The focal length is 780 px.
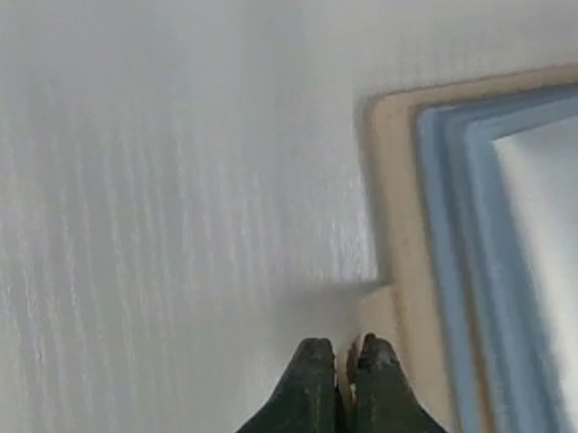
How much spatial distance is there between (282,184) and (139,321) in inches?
1.66

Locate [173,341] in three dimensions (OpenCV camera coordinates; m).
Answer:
(-0.025, 0.027, 0.167)

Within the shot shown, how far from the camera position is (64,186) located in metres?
0.161

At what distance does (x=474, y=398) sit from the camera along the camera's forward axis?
0.172m

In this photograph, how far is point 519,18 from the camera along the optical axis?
6.98 inches

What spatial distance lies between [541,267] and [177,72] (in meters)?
0.089

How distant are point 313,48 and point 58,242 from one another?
0.067m

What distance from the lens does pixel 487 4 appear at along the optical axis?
0.176 m

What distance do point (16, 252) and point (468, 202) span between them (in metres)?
0.094

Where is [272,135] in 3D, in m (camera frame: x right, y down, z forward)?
(-0.003, -0.017, 0.168)

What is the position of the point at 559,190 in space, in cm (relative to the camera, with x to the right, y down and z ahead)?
(6.0, -0.6, 16.8)

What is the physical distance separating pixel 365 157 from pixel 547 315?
0.054 metres

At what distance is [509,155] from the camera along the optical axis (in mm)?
165

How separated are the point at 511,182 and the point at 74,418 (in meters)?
0.106

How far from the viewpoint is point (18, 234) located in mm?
160

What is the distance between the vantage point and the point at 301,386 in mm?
114

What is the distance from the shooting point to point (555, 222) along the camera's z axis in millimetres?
168

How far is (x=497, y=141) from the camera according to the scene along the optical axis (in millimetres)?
164
